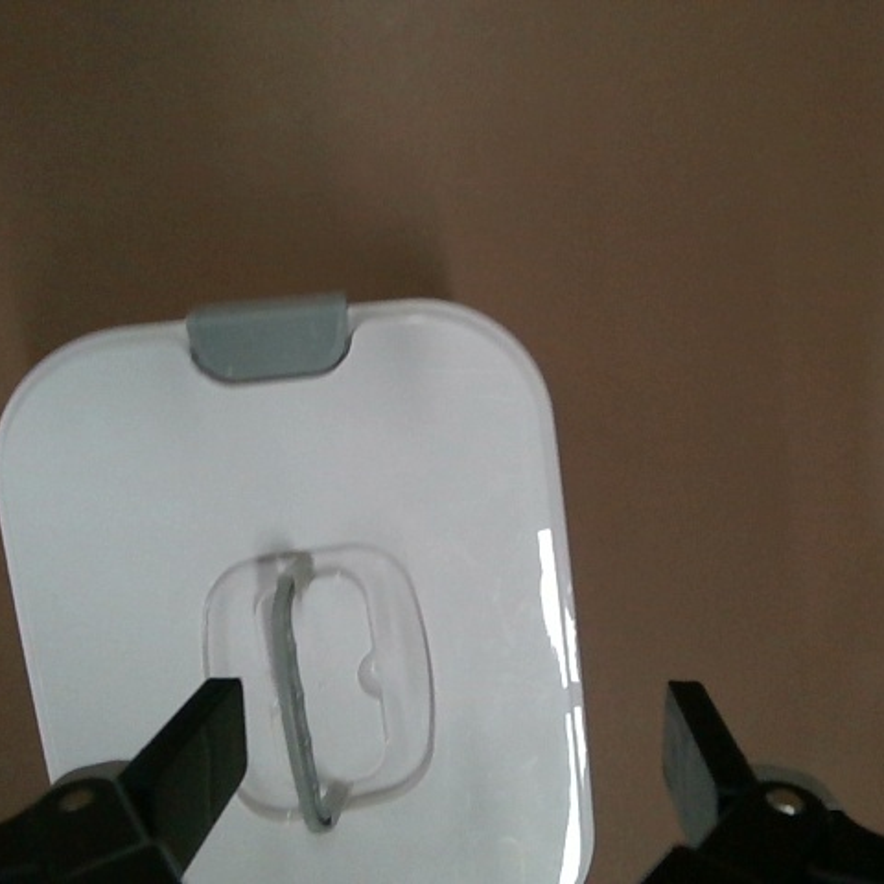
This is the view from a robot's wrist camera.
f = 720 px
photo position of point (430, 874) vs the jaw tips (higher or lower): lower
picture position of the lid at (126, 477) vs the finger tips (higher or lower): higher
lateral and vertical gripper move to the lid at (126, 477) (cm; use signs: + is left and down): [+14.2, -4.0]
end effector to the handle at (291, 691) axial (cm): 13.2
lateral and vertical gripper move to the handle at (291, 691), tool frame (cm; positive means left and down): [+7.7, +5.1]
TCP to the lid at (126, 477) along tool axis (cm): 12.9
